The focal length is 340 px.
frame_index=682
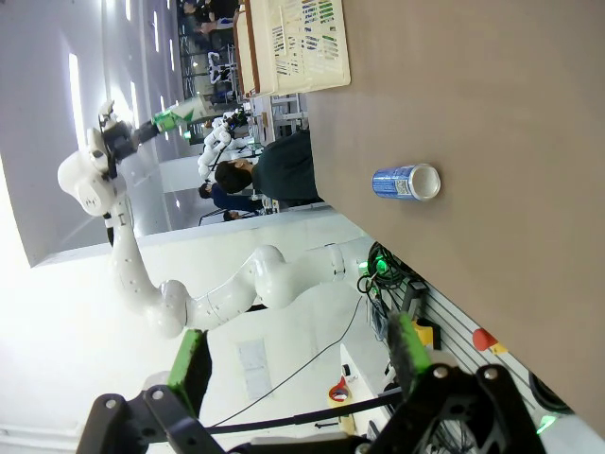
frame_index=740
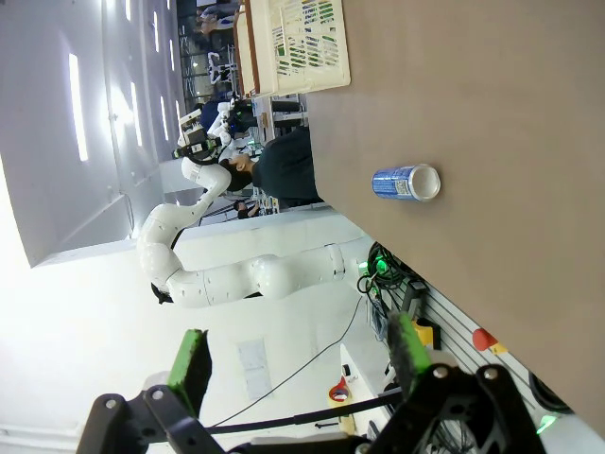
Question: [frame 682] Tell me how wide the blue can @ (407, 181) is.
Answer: roughly 4.9 centimetres

